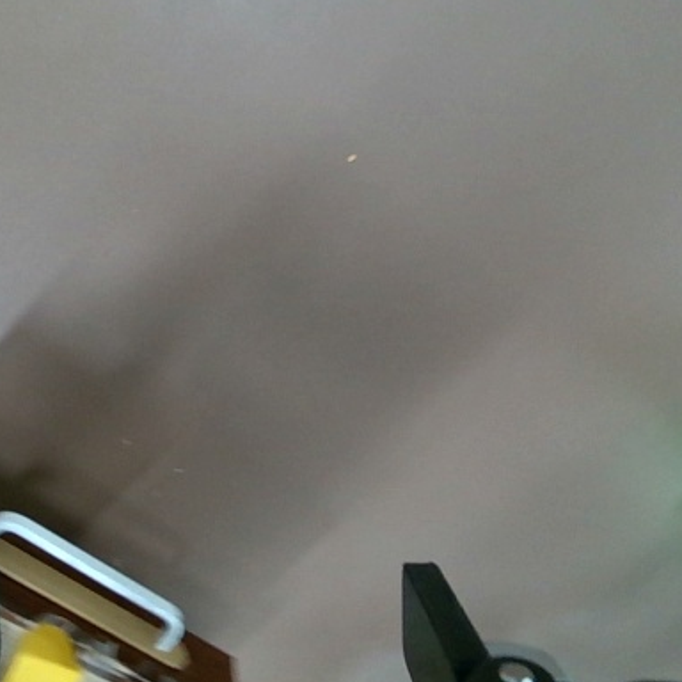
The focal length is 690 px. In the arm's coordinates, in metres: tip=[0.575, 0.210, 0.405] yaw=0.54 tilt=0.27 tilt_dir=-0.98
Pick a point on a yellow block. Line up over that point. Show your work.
Yellow block: at (43, 672)
Where the gripper would land: (219, 209)
Offset right in the picture ≈ -0.130 m
Offset up in the picture ≈ -0.286 m
Picture right, in the arm's axes = (cos(yaw), sin(yaw)) = (cos(0.54), sin(0.54)) = (0.858, 0.514)
Picture up, in the arm's axes = (-sin(yaw), cos(yaw)) = (-0.514, 0.858)
Move = offset right × picture right + offset up × picture up = -0.130 × (0.858, 0.514) + (-0.286) × (-0.514, 0.858) = (0.035, -0.312) m
Goal = tip + move = (0.575, 0.210) + (0.035, -0.312) = (0.610, -0.102) m
Length of the move = √(0.035² + (-0.312)²) = 0.314 m
Lined up before moving (within 0.02 m)? 0.314 ≥ 0.02, so no
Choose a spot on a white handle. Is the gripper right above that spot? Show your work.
White handle: at (4, 521)
Where the gripper would land: (219, 209)
Offset right in the picture ≈ -0.152 m
Offset up in the picture ≈ -0.184 m
Picture right, in the arm's axes = (cos(yaw), sin(yaw)) = (cos(0.54), sin(0.54)) = (0.858, 0.514)
Picture up, in the arm's axes = (-sin(yaw), cos(yaw)) = (-0.514, 0.858)
Move = offset right × picture right + offset up × picture up = -0.152 × (0.858, 0.514) + (-0.184) × (-0.514, 0.858) = (-0.036, -0.236) m
Goal = tip + move = (0.575, 0.210) + (-0.036, -0.236) = (0.539, -0.026) m
Length of the move = √((-0.036)² + (-0.236)²) = 0.239 m
Lined up (within 0.02 m)? 0.239 ≥ 0.02, so no
